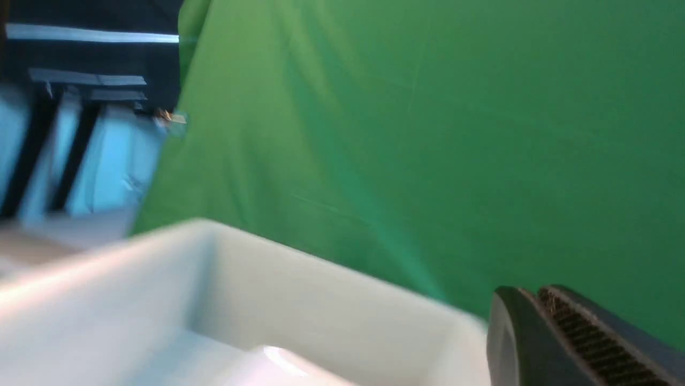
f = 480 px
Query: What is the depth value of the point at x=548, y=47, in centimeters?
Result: Around 67 cm.
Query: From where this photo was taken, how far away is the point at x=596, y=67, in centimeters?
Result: Depth: 67 cm.
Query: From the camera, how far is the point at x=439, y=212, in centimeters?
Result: About 69 cm.
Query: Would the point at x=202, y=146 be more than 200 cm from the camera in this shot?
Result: no
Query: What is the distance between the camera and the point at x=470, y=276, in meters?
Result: Estimated at 0.69 m.
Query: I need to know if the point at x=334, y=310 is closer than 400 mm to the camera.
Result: no
